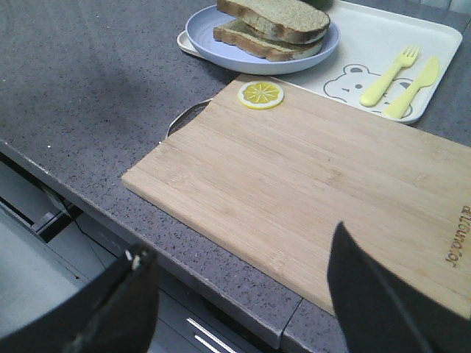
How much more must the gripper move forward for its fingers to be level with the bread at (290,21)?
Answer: Approximately 17.1 inches.
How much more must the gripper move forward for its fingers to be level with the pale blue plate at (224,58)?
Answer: Approximately 15.6 inches.
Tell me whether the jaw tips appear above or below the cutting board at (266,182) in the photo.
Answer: Below.
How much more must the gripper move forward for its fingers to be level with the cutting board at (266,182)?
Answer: Approximately 9.5 inches.
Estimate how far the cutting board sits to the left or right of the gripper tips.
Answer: 1.1 inches right.
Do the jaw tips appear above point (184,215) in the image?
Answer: No.
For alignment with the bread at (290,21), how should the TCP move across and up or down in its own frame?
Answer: 2.8 inches right, 3.3 inches up.
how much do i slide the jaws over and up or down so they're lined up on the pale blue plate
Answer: 0.7 inches left, 1.5 inches up.
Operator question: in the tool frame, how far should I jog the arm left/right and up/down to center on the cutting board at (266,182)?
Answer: 1.1 inches right, 2.8 inches down.
